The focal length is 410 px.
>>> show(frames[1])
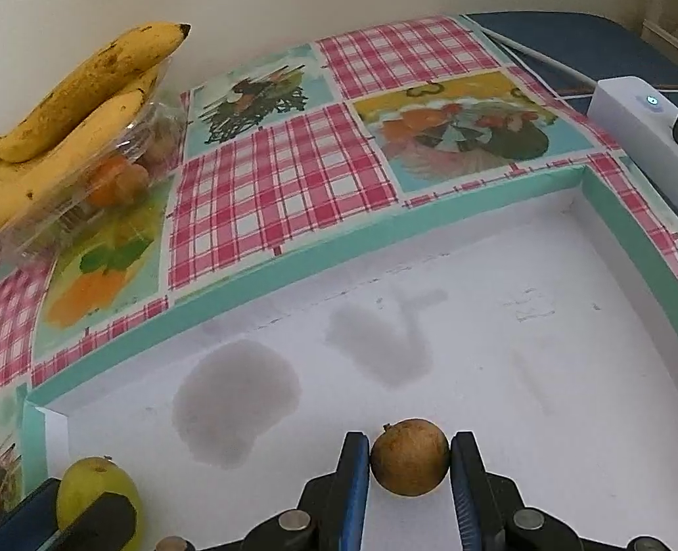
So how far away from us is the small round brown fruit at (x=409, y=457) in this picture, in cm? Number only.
10.7
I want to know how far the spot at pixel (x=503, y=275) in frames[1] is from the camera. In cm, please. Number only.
15.7
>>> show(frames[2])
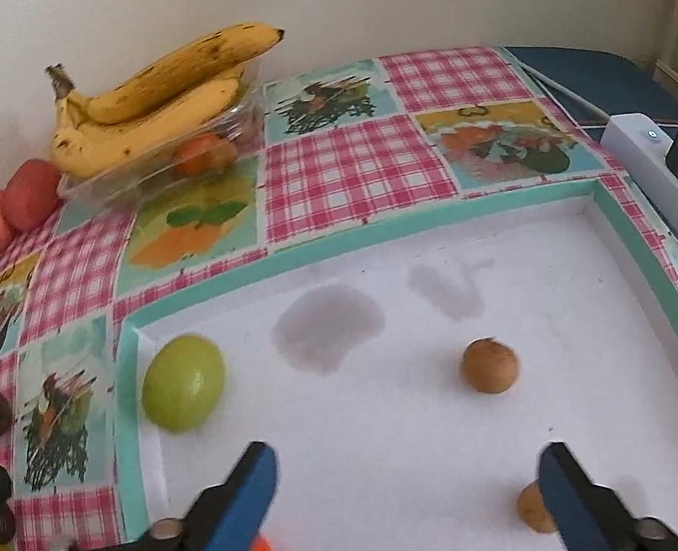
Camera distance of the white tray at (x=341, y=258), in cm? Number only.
21.8
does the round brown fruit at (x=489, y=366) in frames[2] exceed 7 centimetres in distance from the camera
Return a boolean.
True
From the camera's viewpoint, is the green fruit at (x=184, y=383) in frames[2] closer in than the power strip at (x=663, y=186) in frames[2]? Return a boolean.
True
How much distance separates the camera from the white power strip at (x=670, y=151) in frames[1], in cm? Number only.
15.7
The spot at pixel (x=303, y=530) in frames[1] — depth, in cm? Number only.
6.9
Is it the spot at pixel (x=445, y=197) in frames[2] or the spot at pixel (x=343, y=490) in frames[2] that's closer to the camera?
spot at pixel (x=343, y=490) in frames[2]
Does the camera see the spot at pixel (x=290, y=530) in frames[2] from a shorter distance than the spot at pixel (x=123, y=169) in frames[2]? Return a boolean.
True
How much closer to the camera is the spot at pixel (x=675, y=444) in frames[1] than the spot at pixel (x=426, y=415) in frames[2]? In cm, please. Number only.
7.1
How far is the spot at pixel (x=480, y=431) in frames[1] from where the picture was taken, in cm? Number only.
12.7
